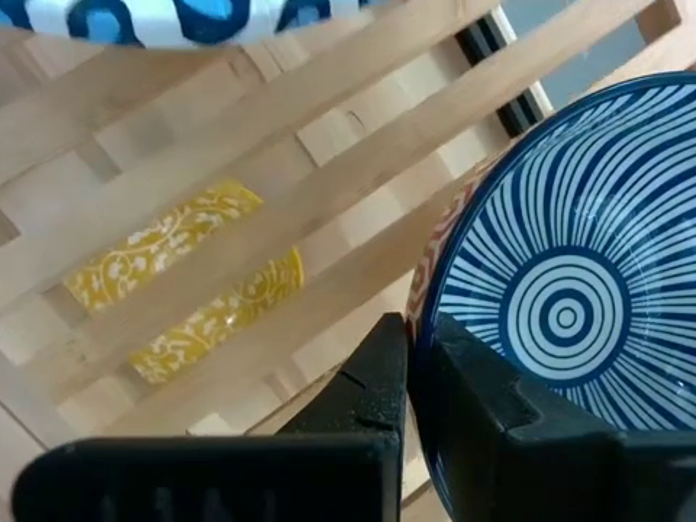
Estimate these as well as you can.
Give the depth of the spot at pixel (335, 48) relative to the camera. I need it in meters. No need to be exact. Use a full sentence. The camera depth at the spot at pixel (335, 48) is 0.14 m.
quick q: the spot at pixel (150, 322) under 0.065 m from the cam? no
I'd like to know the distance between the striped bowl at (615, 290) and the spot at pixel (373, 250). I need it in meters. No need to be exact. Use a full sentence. Between the striped bowl at (615, 290) and the spot at pixel (373, 250), the distance is 0.07 m.
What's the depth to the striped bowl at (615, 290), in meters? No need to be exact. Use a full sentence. Measured from the camera, the striped bowl at (615, 290) is 0.13 m away.
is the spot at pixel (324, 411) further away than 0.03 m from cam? yes
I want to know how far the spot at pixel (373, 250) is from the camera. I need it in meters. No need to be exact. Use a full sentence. Seen from the camera, the spot at pixel (373, 250) lies at a depth of 0.15 m.
